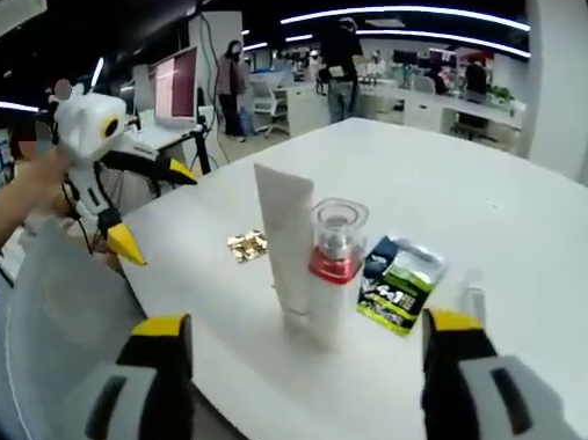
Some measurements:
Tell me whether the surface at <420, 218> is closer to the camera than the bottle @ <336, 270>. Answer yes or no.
no
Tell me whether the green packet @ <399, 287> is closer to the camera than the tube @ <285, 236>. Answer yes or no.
no
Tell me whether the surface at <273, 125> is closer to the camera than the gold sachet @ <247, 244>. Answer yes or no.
no
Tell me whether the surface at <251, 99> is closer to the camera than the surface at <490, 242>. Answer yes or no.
no
